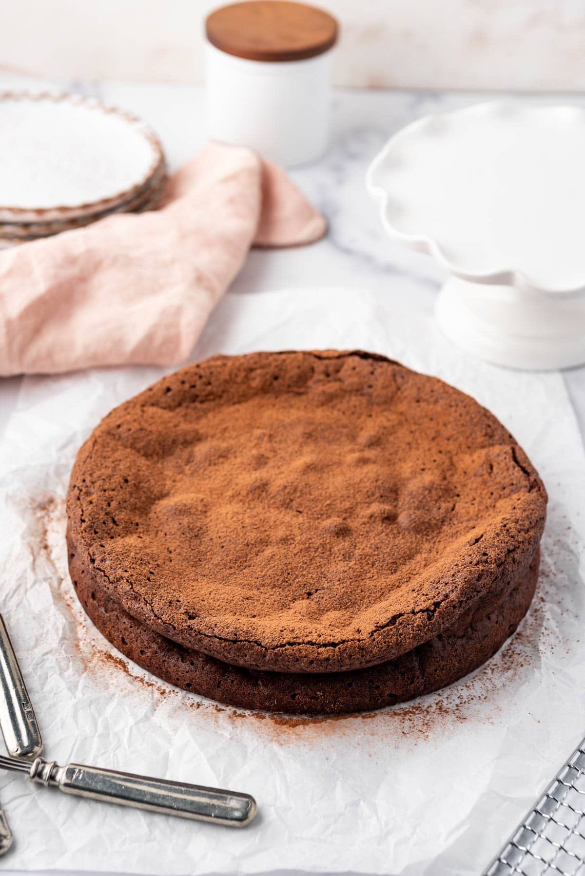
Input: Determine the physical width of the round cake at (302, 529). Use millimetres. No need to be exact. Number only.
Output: 225
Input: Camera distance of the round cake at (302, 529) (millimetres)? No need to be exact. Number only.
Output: 686
